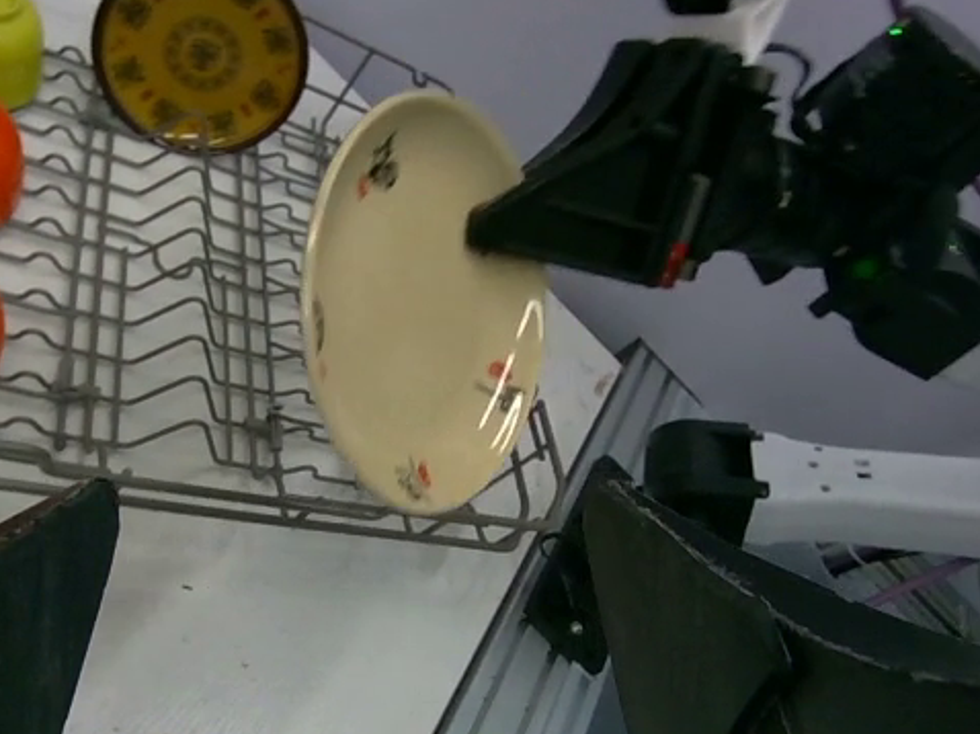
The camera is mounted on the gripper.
Input: If arms enter from the left and right edges of the photo and the nearer arm always does the grasp, should the right arm take the dish rack @ (142, 267)?
Options: yes | no
Output: no
Input: Turned upside down by a half turn, would the image show the dish rack @ (142, 267) in its right half?
Options: no | yes
Output: yes
